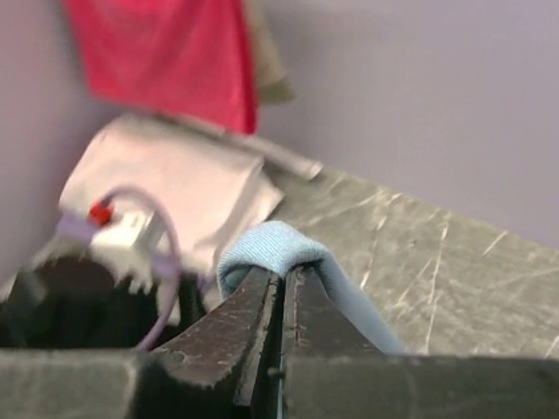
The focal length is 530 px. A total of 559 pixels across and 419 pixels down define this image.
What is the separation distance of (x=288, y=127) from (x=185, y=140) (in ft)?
0.59

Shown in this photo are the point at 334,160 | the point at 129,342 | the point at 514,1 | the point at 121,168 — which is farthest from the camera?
the point at 334,160

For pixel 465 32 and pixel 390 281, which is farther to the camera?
pixel 390 281

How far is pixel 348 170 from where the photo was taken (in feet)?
3.00

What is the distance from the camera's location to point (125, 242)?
0.48 metres

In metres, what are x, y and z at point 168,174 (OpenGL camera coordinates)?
(-0.172, 0.054, -0.822)

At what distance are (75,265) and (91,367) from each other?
413 millimetres

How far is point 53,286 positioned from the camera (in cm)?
38.8

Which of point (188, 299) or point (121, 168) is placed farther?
point (121, 168)

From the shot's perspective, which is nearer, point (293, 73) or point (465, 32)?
point (465, 32)

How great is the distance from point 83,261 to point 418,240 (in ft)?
1.77

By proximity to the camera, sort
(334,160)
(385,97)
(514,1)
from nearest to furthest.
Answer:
(514,1) → (385,97) → (334,160)

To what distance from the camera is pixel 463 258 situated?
786 mm

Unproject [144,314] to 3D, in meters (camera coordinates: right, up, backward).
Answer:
(-0.123, -0.096, -0.488)

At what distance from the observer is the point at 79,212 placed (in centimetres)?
82.4

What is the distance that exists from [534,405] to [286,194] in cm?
86.3

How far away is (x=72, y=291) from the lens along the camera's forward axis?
0.39 metres

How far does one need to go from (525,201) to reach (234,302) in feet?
2.48

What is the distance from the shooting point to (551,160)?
687mm

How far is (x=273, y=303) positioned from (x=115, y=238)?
0.41 m

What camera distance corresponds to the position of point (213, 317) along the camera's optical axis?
95mm

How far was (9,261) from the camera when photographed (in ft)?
2.75

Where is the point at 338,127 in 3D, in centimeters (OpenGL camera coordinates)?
(9.8, 13.6, -85.4)
